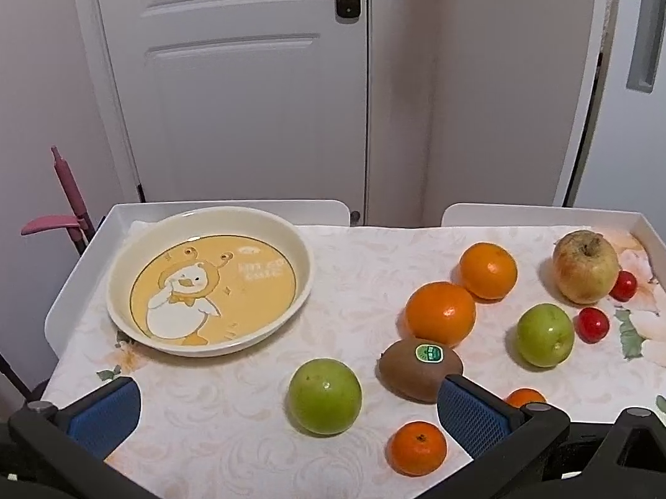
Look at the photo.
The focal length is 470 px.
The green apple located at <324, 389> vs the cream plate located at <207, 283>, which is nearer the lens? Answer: green apple
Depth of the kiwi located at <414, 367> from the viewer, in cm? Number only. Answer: 33.5
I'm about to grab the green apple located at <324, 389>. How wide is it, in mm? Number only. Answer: 52
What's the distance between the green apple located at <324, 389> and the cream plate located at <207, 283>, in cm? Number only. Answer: 19.1
